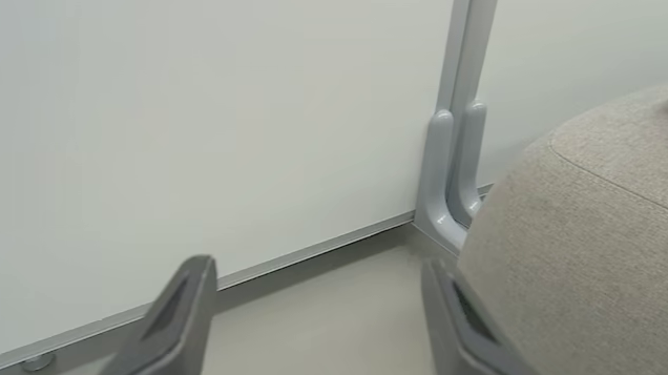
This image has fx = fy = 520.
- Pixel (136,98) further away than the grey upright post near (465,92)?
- nope
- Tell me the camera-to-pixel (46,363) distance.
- 59.1 centimetres
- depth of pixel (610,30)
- 87.6 centimetres
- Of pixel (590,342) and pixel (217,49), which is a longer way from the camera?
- pixel (217,49)
